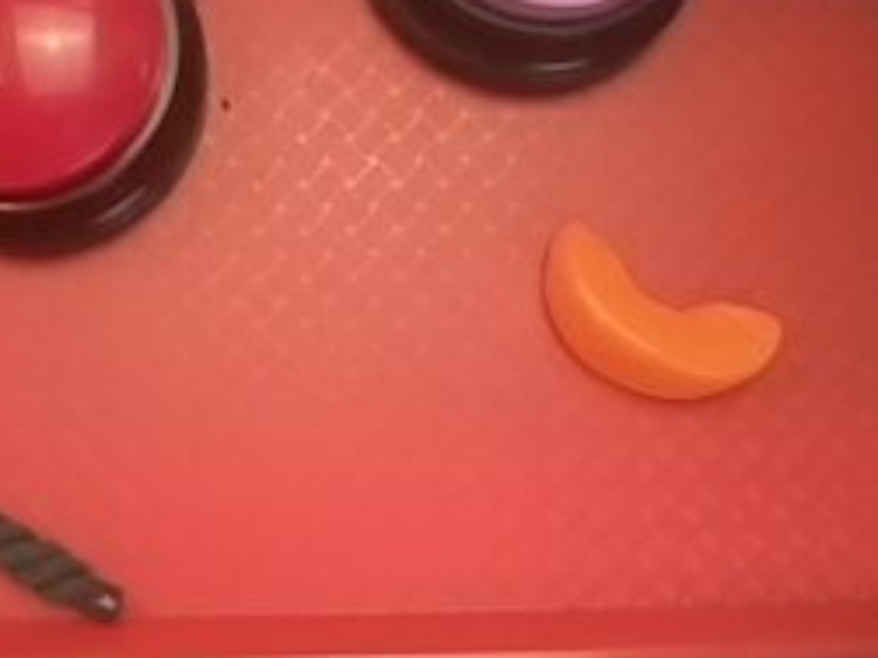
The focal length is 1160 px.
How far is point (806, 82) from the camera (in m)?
0.29
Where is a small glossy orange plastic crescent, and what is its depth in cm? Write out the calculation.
Position in the image: (652, 323)
Edges: (545, 279), (750, 376)
Span in pixels = sqrt((750 - 545)^2 + (376 - 279)^2) = 227 px
Real span ≈ 5.5 cm
Distance = focal length * real span / span in pixels = 1160 * 5.5 / 227 = 28.1 cm
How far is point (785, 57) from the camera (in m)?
0.29
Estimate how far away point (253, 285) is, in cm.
29.0
